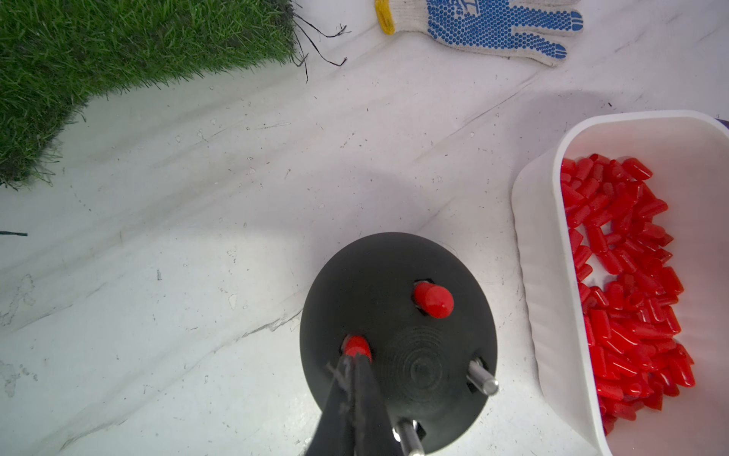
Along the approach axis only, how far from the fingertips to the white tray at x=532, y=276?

Around 11.3 centimetres

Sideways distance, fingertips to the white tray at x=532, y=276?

Right: 14.7 centimetres

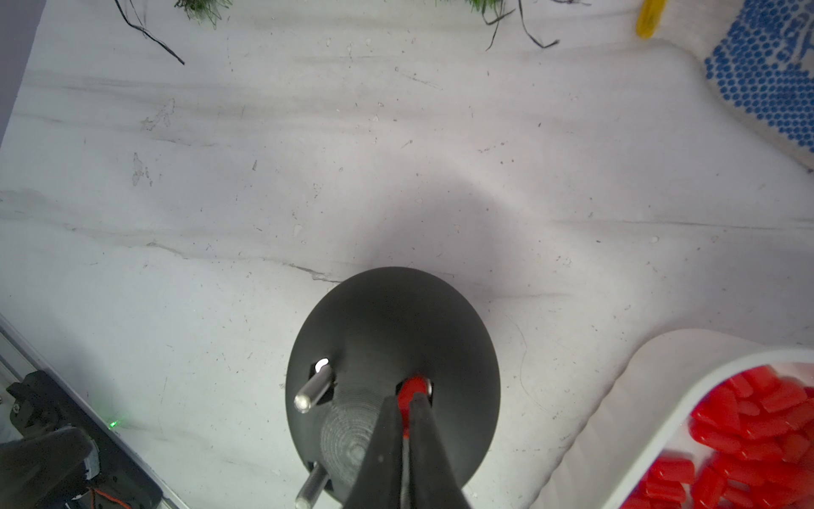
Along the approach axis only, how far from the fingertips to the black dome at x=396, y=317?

Around 3.8 centimetres

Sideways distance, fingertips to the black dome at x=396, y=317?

Left: 0.3 centimetres

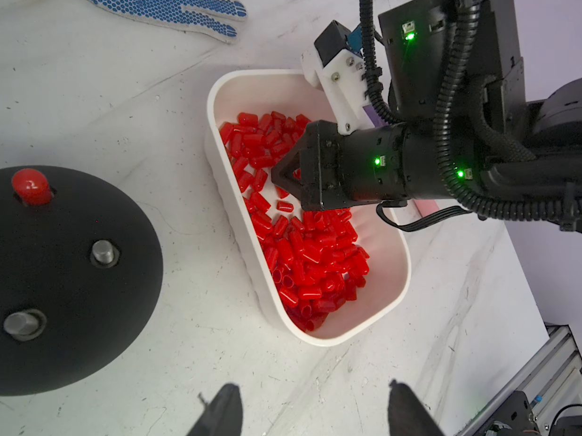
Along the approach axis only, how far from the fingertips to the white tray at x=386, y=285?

Around 21.3 centimetres

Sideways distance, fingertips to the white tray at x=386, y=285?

Right: 7.1 centimetres

